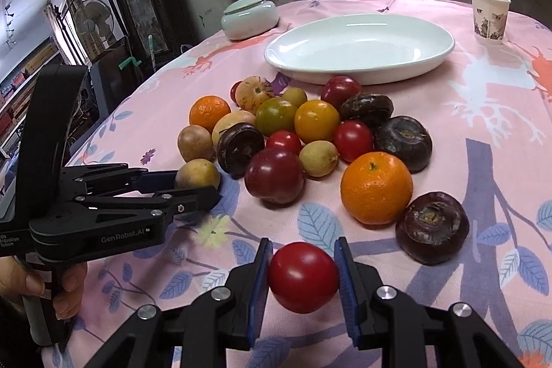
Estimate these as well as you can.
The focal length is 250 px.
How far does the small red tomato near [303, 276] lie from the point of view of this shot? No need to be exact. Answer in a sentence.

The camera sees the small red tomato near [303, 276] at a depth of 9 centimeters.

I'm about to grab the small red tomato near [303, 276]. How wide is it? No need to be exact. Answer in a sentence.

The estimated width of the small red tomato near [303, 276] is 3 centimeters.

